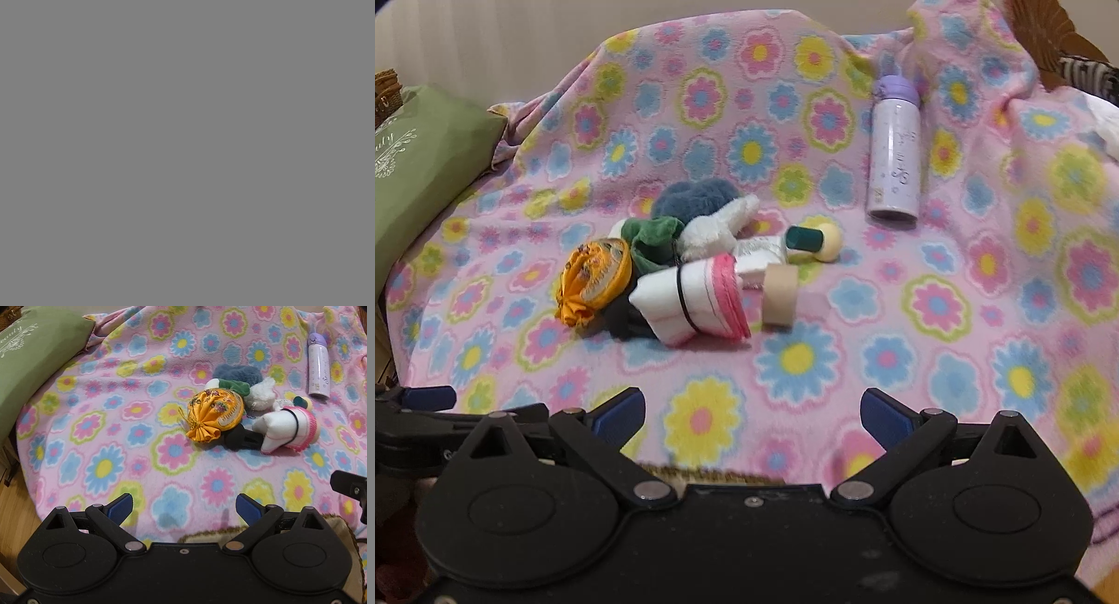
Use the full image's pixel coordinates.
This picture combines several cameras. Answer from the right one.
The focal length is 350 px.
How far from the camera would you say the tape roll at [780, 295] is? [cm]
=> That's 25.8 cm.
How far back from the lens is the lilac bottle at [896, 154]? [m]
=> I'd estimate 0.346 m.
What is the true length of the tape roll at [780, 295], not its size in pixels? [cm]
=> Probably 5.0 cm.
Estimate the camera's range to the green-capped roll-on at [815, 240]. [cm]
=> About 32.6 cm.
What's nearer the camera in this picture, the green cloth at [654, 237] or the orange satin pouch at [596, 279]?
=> That would be the orange satin pouch.
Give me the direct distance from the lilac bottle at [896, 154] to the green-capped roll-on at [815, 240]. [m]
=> Estimated: 0.152 m.
